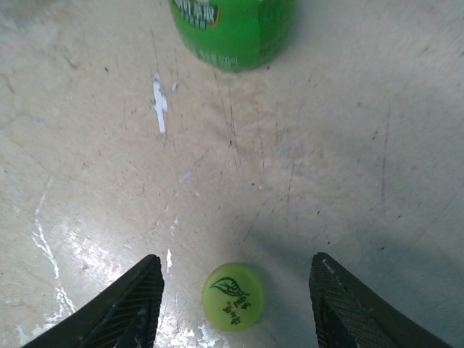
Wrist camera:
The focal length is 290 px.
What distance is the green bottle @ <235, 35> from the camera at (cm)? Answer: 13.5cm
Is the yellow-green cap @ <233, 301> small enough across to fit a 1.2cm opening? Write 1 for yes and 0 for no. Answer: 0
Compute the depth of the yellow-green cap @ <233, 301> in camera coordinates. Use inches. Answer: 5.2in
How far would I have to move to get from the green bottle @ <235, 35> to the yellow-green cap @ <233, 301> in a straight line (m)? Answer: 0.125m
